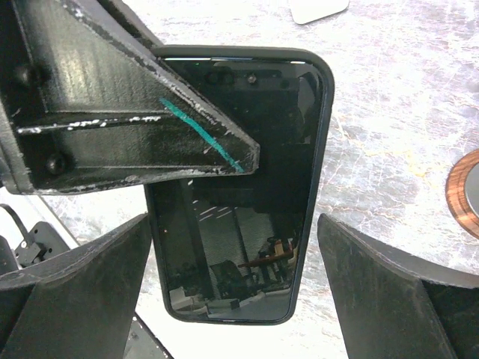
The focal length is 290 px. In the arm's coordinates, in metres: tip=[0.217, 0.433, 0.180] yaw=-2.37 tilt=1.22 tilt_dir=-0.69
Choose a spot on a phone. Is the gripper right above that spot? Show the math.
Phone: at (230, 235)
Where the gripper would land: (234, 221)
Offset right in the image ≈ 0.001 m
Offset up in the image ≈ -0.008 m
Image right, in the arm's axes = (cos(yaw), sin(yaw)) = (cos(-2.37), sin(-2.37)) = (-0.717, -0.697)
Image up, in the arm's axes = (-sin(yaw), cos(yaw)) = (0.697, -0.717)
Move = offset right × image right + offset up × image up = 0.001 × (-0.717, -0.697) + (-0.008) × (0.697, -0.717) = (-0.006, 0.005) m
Target = tip + move = (0.217, 0.433) + (-0.006, 0.005) = (0.211, 0.438) m
Length of the move = √((-0.006)² + 0.005²) = 0.008 m
Lined up (within 0.02 m)? 0.008 < 0.02, so yes
